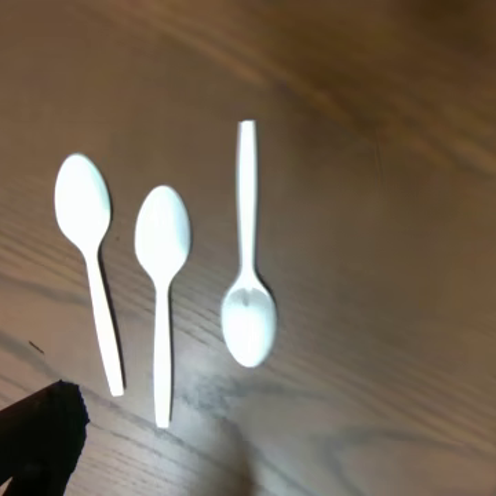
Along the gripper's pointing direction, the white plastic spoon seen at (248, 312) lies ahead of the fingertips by 18.9 cm.
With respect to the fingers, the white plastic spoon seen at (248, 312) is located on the left.
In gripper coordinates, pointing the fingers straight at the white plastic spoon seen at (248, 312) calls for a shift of 2.9 cm to the left and 10.4 cm down.
